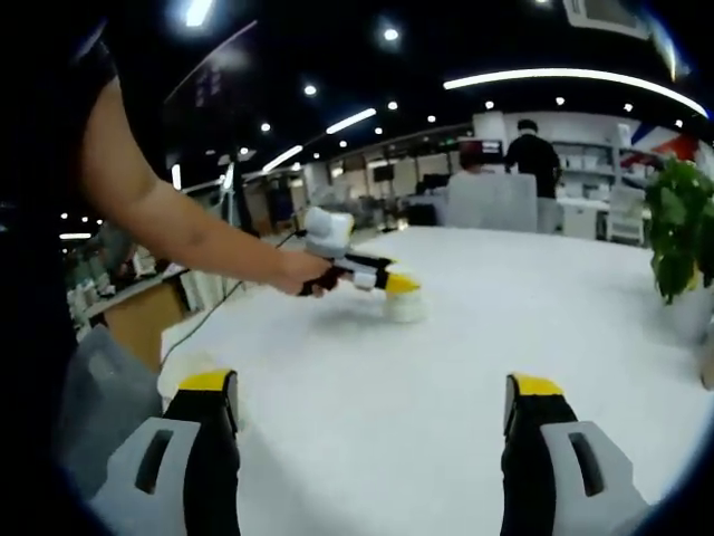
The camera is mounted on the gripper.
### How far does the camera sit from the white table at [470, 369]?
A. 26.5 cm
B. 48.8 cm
A.

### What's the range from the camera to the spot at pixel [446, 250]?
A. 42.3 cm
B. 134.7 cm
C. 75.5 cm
C.

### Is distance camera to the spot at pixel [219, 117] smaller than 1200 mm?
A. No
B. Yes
B.

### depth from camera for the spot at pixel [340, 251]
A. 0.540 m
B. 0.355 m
B.

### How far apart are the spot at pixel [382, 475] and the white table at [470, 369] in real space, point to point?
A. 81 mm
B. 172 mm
B.

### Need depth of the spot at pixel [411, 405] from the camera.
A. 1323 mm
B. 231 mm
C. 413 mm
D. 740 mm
B.

